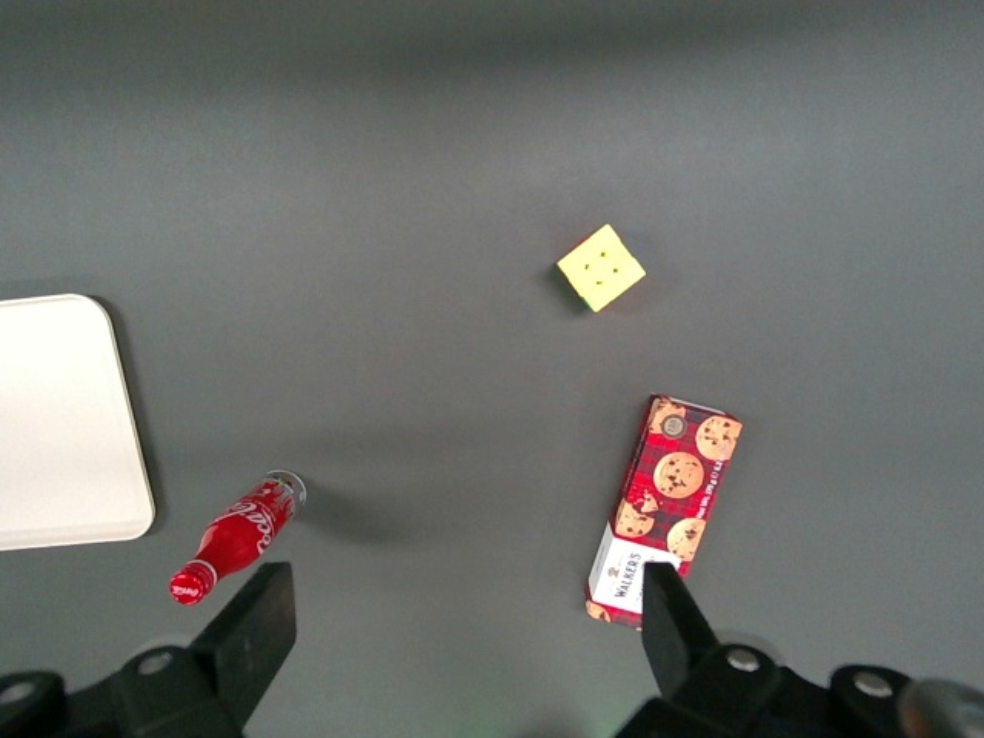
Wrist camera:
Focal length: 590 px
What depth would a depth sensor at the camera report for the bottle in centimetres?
~51.5 centimetres

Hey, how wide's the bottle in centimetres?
~4.8 centimetres

